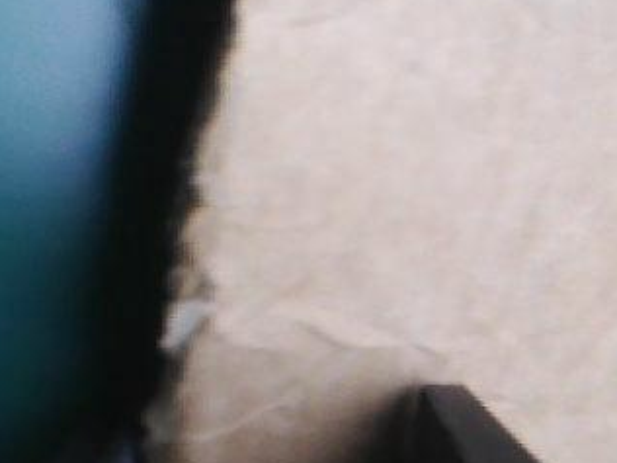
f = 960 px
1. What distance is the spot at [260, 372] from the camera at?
10.3 cm
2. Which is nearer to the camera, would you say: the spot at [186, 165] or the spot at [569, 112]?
the spot at [186, 165]
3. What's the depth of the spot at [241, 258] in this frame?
9.8 cm
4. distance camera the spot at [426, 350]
11.9 cm
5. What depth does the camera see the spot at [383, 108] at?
10.4 cm
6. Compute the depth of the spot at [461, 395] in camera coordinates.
11.4 cm
